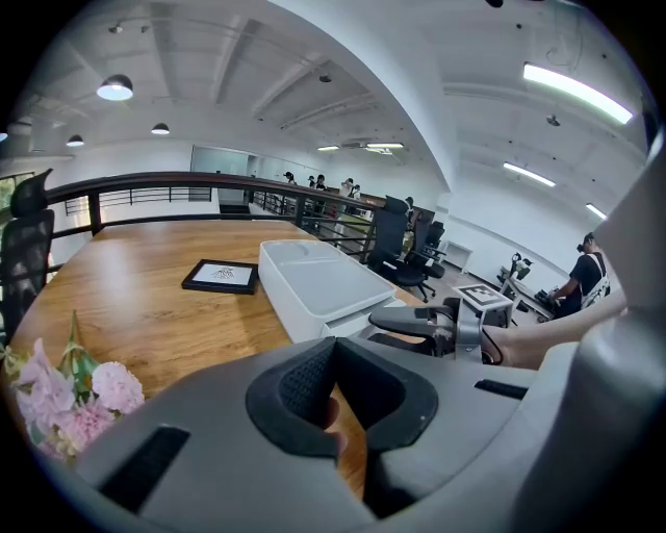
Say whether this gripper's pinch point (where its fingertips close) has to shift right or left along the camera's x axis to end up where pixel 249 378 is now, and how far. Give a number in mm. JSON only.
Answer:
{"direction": "left", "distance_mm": 45}

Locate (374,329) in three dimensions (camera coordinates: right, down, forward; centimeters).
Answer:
(6.2, 9.7, 22.1)

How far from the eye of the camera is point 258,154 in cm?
458.7

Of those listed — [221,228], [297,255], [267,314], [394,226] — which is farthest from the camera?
[394,226]

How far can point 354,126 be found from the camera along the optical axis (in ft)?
12.600

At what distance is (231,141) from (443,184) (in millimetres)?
6545

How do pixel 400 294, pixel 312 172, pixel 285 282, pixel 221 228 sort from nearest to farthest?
pixel 285 282, pixel 400 294, pixel 221 228, pixel 312 172

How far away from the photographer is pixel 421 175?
4372 mm

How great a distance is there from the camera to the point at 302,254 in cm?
34.3

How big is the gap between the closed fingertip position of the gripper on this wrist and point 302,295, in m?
0.119

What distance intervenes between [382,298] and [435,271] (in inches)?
82.84

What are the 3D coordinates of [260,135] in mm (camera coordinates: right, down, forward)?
(-2478, -4444, 4253)

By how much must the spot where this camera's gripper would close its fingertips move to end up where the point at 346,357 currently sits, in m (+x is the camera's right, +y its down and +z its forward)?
(0.001, 0.007, -0.018)

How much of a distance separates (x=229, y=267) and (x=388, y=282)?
0.372 m

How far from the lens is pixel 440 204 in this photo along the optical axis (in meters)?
4.203

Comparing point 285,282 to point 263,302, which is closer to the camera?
point 285,282

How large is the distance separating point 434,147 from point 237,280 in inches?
130.73

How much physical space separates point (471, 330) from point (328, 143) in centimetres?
723.9

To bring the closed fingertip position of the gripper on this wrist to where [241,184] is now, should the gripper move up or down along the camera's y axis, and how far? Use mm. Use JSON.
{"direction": "up", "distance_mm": 502}

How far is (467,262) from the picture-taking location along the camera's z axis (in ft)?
12.735

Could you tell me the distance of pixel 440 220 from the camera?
431.1 centimetres

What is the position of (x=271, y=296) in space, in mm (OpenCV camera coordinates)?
(-119, 61, 290)

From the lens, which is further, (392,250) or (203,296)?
(392,250)

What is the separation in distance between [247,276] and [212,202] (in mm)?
5081

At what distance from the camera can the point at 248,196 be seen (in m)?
5.188

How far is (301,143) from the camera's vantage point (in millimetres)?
5317
